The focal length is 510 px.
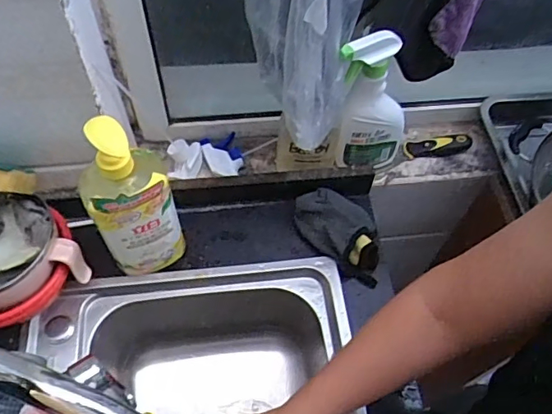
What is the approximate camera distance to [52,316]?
0.672 metres

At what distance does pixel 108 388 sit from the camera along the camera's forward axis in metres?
0.568

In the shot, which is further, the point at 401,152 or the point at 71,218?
the point at 401,152

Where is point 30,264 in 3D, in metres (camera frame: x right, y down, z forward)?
(-0.288, 0.068, 0.604)

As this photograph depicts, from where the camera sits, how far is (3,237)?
647 millimetres

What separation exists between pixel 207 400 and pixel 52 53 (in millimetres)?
547

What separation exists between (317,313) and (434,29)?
15.75 inches

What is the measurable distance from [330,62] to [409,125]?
0.302 meters

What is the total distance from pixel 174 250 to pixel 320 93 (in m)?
0.283

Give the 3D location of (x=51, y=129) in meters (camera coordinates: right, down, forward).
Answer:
(-0.265, -0.092, 0.606)

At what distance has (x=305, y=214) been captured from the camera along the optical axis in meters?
0.739

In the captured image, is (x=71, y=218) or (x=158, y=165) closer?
(x=71, y=218)

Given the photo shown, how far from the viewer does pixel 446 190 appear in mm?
835

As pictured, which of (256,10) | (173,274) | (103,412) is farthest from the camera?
(173,274)

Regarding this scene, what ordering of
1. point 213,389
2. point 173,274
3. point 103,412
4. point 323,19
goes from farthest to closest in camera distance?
point 213,389 → point 173,274 → point 323,19 → point 103,412

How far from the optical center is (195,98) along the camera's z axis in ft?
2.700

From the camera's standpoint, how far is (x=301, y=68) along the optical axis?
58.9 centimetres

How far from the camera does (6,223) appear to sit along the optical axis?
2.147 ft

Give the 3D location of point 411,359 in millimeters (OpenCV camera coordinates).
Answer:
(123, 138, 464)

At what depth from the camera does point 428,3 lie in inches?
25.53

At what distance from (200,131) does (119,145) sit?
1.004 ft

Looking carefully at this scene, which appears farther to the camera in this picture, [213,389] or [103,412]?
[213,389]

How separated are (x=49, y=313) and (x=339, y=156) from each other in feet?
1.511
